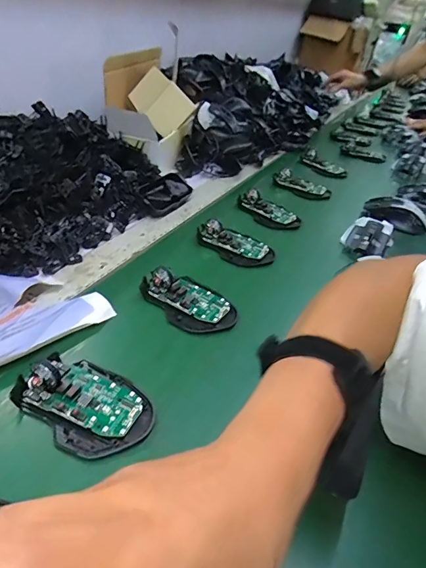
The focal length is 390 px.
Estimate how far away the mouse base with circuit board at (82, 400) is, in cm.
31.3
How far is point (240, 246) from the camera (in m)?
0.53
